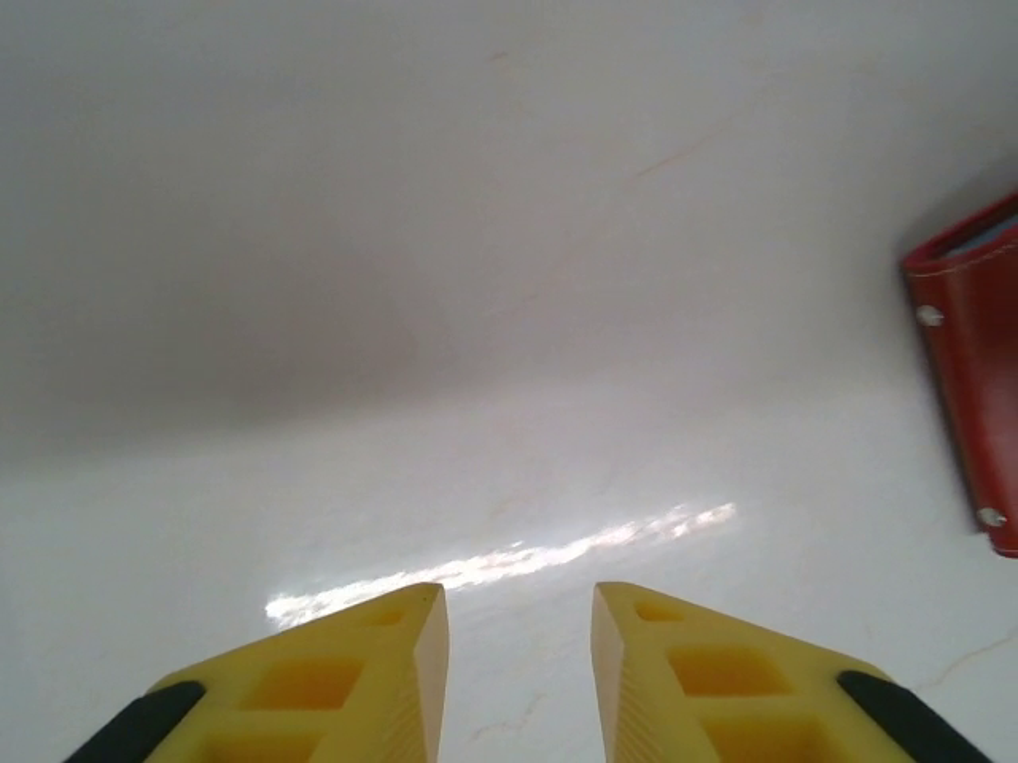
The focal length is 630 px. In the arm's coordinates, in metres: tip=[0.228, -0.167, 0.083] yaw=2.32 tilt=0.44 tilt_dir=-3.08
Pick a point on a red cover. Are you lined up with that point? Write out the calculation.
Red cover: pixel (963, 293)
Where the gripper would land: (443, 489)
Error right in the picture: about 0.142 m
Error up in the picture: about 0.047 m
Picture right, in the arm's axes = (cos(yaw), sin(yaw)) = (cos(2.32), sin(2.32)) = (-0.681, 0.732)
Picture up, in the arm's axes = (-sin(yaw), cos(yaw)) = (-0.732, -0.681)
Move = error right * picture right + error up * picture up = 0.142 * (-0.681, 0.732) + 0.047 * (-0.732, -0.681) = (-0.131, 0.072) m
New position = tip + move = (0.228, -0.167) + (-0.131, 0.072) = (0.097, -0.095) m
Distance to move = sqrt((-0.131)^2 + 0.072^2) = 0.149 m
Lined up (within 0.02 m)? 0.149 >= 0.02, so no
